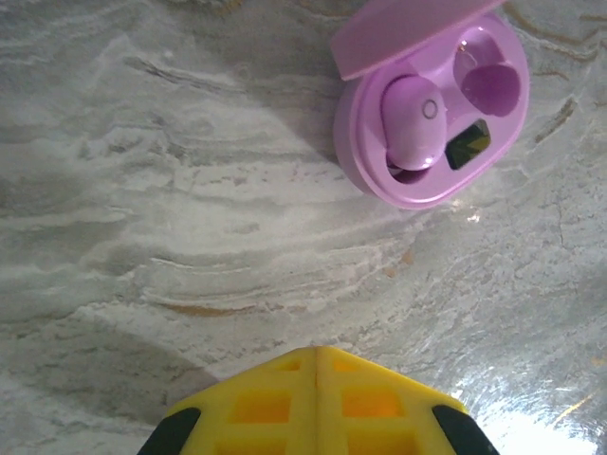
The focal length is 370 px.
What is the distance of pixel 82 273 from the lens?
0.083 metres

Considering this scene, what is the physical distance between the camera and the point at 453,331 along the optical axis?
13.1cm

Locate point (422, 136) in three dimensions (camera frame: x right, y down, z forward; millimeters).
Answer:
(26, -21, 84)

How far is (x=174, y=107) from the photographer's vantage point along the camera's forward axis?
0.085m

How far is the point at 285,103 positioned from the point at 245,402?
0.070 meters

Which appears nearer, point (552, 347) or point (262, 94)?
point (262, 94)

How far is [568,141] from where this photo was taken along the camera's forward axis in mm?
138

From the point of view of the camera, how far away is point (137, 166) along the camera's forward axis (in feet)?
0.276

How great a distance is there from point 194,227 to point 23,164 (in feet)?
0.121

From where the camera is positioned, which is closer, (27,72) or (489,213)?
(27,72)

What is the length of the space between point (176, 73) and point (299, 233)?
0.049 meters

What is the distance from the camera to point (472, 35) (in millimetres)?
93

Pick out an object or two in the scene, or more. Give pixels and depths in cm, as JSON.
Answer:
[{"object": "open pink charging case", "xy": [365, 163], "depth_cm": 8.7}, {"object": "desk", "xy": [143, 190], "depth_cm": 8.5}]

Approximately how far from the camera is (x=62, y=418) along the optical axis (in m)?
0.087

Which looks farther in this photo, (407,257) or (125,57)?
(407,257)

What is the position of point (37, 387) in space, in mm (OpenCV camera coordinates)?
(-61, 36, 83)

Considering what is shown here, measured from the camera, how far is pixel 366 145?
0.085 m

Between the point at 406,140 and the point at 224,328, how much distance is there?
0.216ft
